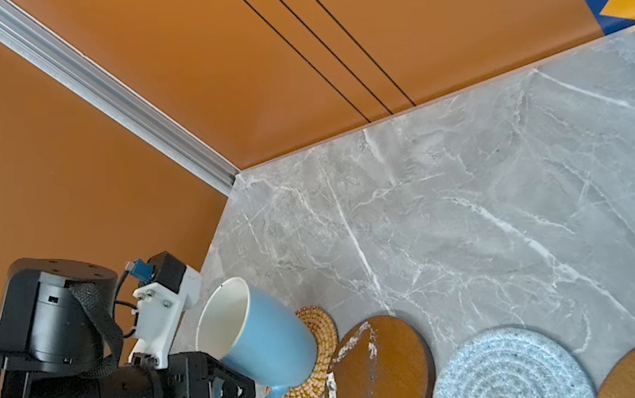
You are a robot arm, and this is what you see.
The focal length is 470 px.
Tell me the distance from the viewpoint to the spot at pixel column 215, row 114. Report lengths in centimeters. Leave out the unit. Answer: 75.6
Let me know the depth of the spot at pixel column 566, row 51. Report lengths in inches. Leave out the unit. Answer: 19.5
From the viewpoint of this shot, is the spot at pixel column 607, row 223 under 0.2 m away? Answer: nope
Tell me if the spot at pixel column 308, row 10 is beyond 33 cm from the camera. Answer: yep
